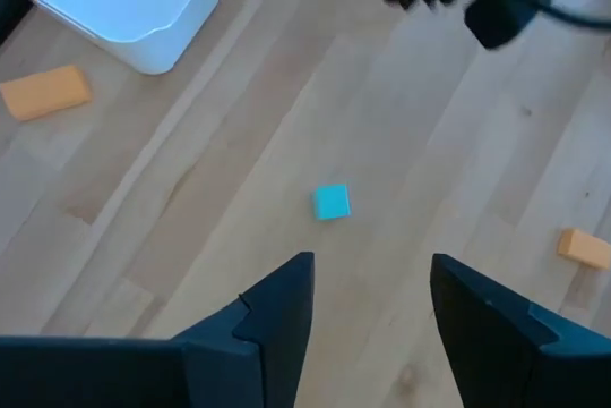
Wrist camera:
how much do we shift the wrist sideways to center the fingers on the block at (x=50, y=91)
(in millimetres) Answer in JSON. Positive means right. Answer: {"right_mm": -268}
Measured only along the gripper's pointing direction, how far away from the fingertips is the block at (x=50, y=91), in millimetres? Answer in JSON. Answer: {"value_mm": 240}
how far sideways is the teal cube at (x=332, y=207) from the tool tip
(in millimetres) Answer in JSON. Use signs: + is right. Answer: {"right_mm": -18}
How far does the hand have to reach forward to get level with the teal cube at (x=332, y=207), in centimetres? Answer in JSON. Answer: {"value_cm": 23.5}
